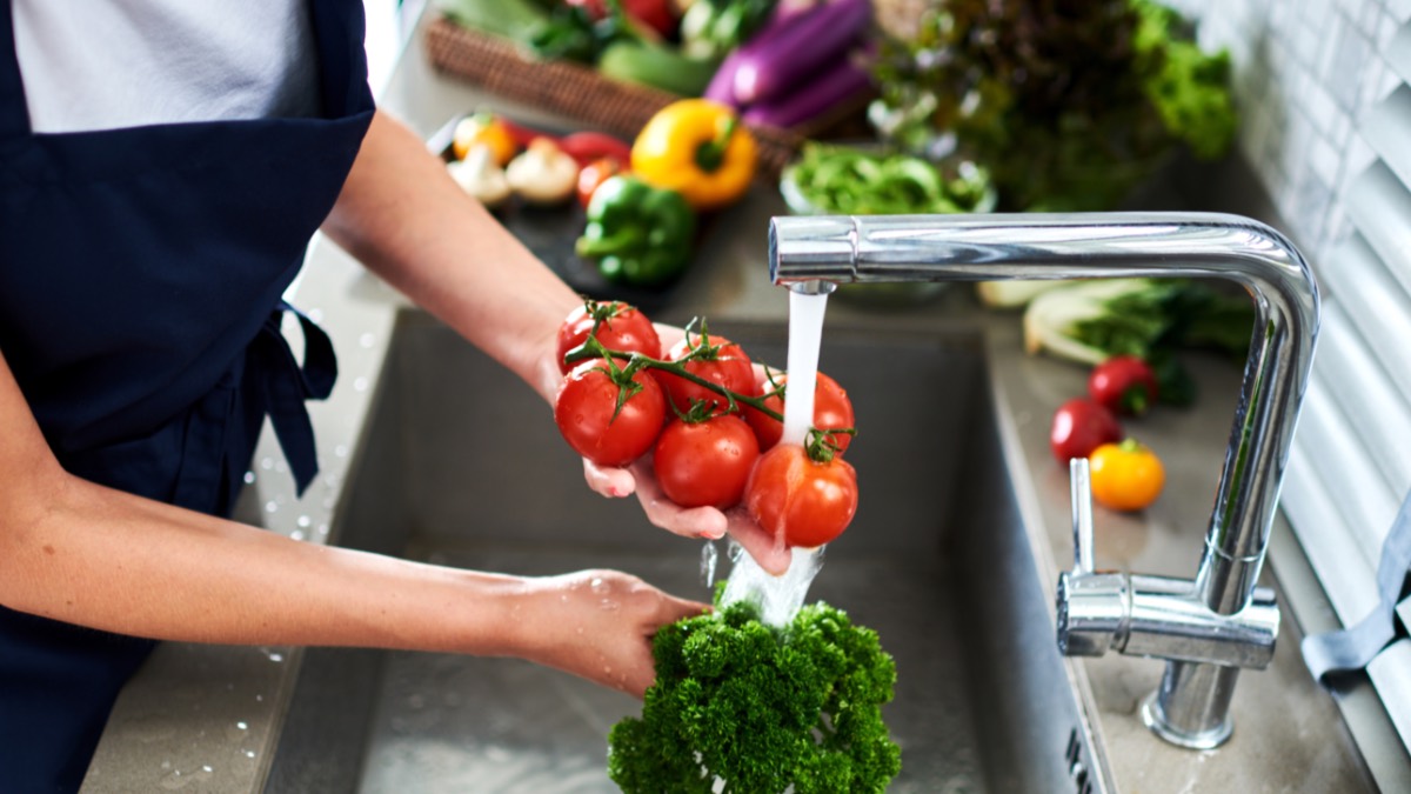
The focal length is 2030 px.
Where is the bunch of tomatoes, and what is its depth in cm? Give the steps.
Pixel: (703, 422)
Edges: (559, 346), (855, 501)
Span in pixels = √((855 − 559)² + (501 − 346)²) = 334 px
True span ≈ 19.0 cm
Distance = focal length × true span ÷ span in pixels = 2030 × 19.0 ÷ 334 = 115.5 cm
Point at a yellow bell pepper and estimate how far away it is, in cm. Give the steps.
Pixel: (696, 153)
Edges: (636, 135), (754, 169)
Span in pixels = √((754 − 636)² + (169 − 135)²) = 123 px
True span ≈ 10.0 cm
Distance = focal length × true span ÷ span in pixels = 2030 × 10.0 ÷ 123 = 165.0 cm
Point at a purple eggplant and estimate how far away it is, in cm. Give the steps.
Pixel: (811, 97)
Edges: (747, 124), (867, 72)
Span in pixels = √((867 − 747)² + (124 − 72)²) = 131 px
True span ≈ 11.6 cm
Distance = focal length × true span ÷ span in pixels = 2030 × 11.6 ÷ 131 = 179.8 cm
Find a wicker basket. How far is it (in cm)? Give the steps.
Pixel: (576, 91)
Edges: (426, 42), (793, 155)
Span in pixels = √((793 − 426)² + (155 − 42)²) = 384 px
True span ≈ 34.7 cm
Distance = focal length × true span ÷ span in pixels = 2030 × 34.7 ÷ 384 = 183.4 cm
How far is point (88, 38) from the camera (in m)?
1.090
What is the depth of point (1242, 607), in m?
1.173
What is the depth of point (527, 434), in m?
1.545
